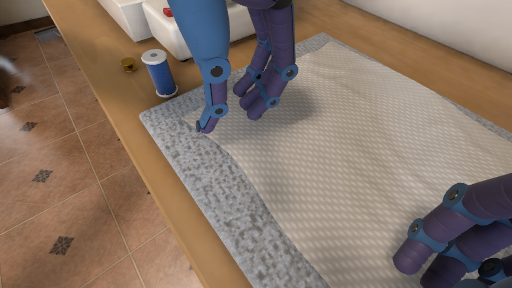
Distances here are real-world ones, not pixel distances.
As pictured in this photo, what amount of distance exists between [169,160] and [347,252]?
0.182m

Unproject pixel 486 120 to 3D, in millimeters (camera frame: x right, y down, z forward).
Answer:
(287, -29, 262)

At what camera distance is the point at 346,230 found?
178 millimetres

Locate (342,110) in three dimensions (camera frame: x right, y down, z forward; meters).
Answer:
(0.108, -0.042, 0.262)

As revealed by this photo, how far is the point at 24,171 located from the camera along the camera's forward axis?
3.451 feet

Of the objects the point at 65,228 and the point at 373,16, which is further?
the point at 65,228

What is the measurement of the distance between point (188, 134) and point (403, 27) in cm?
47.8

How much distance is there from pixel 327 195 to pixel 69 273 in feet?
3.598

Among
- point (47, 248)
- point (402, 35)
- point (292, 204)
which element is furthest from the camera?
point (47, 248)

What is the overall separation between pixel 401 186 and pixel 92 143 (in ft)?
4.664

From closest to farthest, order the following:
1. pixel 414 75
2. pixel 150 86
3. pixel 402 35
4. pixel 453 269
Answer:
1. pixel 453 269
2. pixel 150 86
3. pixel 414 75
4. pixel 402 35

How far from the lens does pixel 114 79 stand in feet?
0.990

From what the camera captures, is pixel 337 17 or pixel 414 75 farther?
pixel 337 17

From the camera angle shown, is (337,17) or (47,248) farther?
(47,248)

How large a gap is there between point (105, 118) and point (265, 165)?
141.7 centimetres

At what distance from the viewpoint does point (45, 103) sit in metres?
1.327

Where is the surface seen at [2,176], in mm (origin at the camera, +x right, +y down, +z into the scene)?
(-1243, 159, 1032)

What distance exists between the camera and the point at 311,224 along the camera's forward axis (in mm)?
179

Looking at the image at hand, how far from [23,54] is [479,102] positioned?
2561 mm

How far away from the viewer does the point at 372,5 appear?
1.472 feet

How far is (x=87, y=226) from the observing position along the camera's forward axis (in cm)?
91.3

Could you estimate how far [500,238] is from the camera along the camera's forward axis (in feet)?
0.355

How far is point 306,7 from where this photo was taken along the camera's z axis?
1.541 feet
